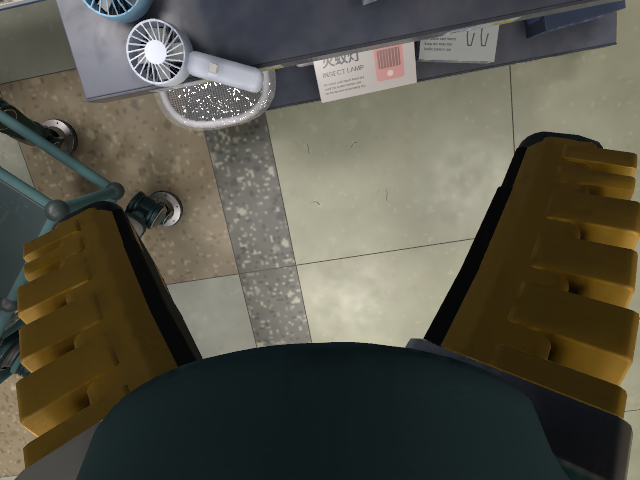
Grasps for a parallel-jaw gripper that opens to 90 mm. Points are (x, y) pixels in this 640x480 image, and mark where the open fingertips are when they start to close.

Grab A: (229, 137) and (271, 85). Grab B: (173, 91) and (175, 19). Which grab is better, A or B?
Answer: B

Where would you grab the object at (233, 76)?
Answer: [[182, 18], [187, 92]]

